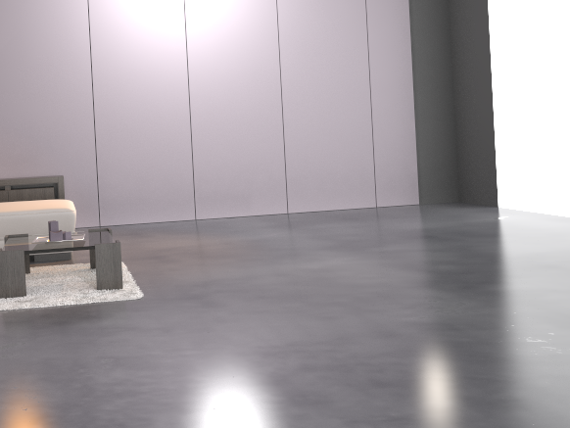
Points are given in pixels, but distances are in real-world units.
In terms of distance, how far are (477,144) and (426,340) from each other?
19.8 ft

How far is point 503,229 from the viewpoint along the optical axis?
7.17 metres

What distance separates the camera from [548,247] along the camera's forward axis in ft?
20.0

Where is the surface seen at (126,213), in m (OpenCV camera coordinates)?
(-1.63, -0.01, 8.89)

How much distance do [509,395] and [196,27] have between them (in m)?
6.75

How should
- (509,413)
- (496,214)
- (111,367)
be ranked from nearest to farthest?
(509,413), (111,367), (496,214)

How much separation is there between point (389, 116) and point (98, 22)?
3.30 m

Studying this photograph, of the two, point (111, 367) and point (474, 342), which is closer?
point (111, 367)

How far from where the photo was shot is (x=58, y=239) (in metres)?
5.17

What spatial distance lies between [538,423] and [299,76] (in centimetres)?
699

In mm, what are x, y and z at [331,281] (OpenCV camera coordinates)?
(263, 384, 5077)

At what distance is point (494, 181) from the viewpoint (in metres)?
9.08

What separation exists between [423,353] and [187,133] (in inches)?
234

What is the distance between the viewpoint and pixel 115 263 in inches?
197

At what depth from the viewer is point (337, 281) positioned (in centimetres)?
507

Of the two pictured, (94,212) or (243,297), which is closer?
(243,297)

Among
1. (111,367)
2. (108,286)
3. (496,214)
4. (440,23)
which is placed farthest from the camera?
(440,23)

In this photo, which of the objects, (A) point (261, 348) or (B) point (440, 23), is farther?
(B) point (440, 23)

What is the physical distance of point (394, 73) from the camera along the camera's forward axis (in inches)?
376

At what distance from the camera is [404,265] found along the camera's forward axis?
554 centimetres

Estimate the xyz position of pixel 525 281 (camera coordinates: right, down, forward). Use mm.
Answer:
(1287, 357, 4850)

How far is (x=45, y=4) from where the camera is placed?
27.9ft

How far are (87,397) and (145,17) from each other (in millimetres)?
6429
